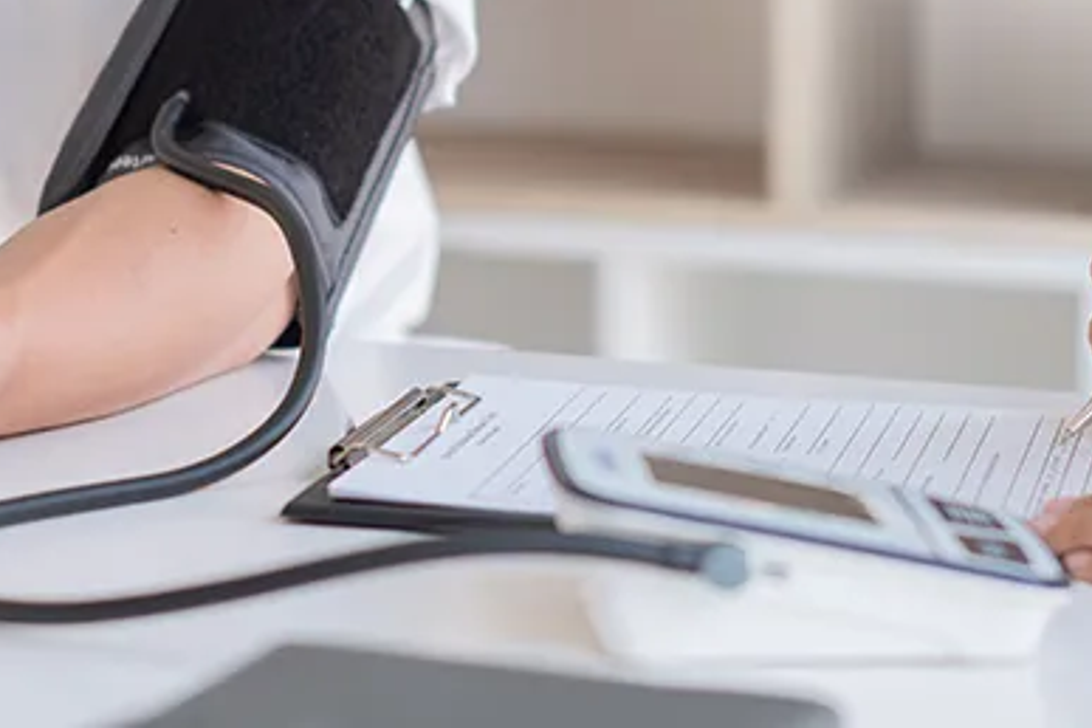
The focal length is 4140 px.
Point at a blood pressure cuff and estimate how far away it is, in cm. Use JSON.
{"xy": [266, 86], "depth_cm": 145.2}
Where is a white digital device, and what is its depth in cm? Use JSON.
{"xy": [802, 560], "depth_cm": 110.1}
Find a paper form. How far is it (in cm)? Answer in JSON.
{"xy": [749, 433], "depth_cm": 133.3}
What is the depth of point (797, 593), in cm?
110.2
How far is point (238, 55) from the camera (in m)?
1.464
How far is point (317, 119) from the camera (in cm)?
145.1
